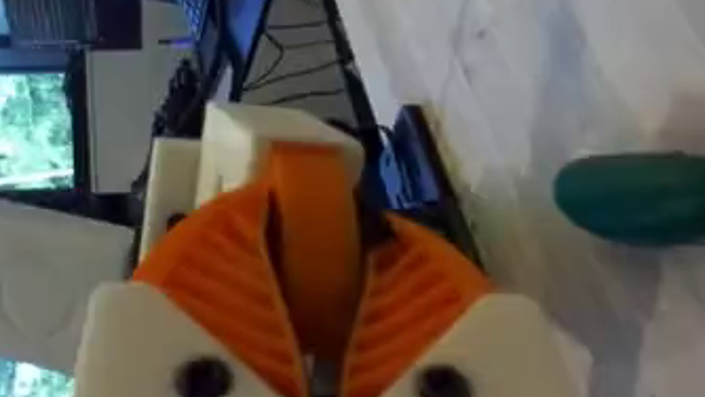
| measured depth of the spot at (526,150) | 38 cm. |
| measured depth of the spot at (640,203) | 27 cm. |
| measured depth of the spot at (513,123) | 39 cm. |
| measured depth of the spot at (378,364) | 15 cm. |
| measured depth of the spot at (507,174) | 40 cm. |
